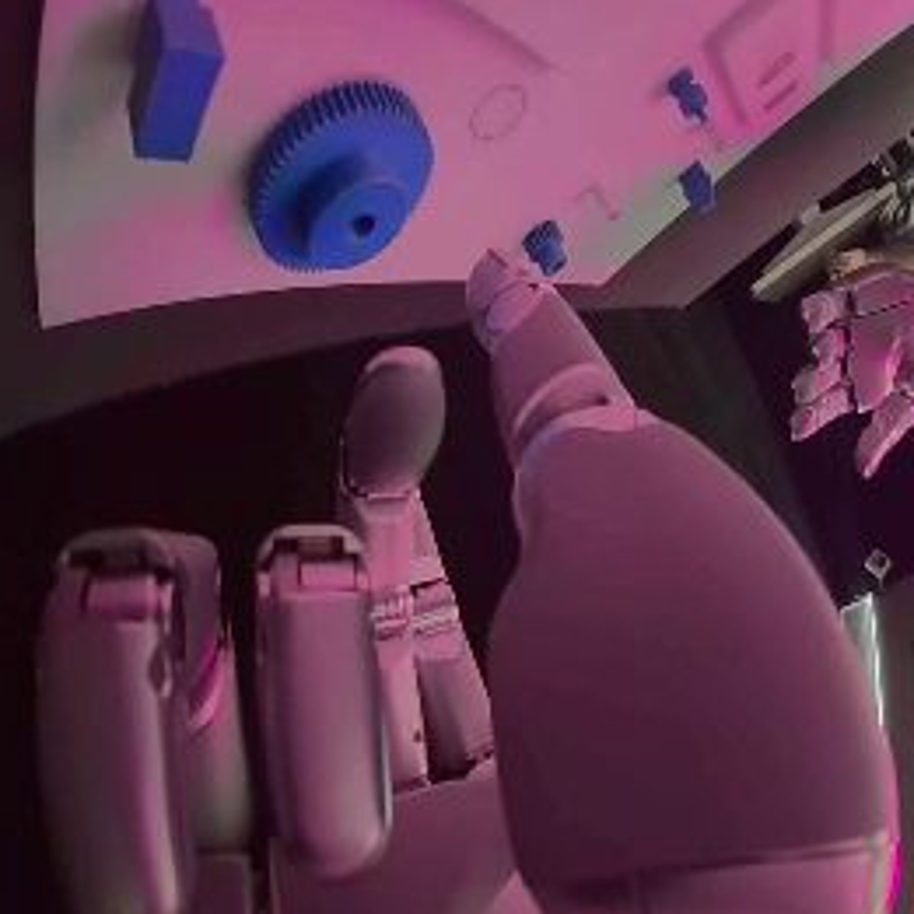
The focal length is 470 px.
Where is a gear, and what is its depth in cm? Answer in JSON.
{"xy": [341, 176], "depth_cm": 11.7}
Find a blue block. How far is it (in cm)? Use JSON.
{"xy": [176, 61], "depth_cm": 5.6}
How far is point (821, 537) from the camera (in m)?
2.370
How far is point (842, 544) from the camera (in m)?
2.344
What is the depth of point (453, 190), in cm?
18.1
